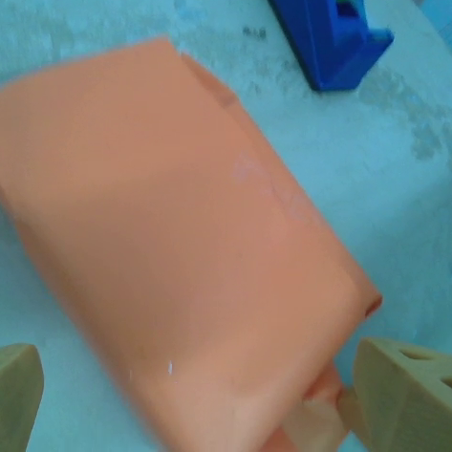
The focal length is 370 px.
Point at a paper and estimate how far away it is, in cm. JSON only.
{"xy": [166, 232], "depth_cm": 18.6}
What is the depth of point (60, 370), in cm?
21.5
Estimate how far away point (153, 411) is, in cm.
16.3
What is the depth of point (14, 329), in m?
0.215
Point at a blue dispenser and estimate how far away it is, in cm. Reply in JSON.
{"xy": [324, 36], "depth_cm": 35.9}
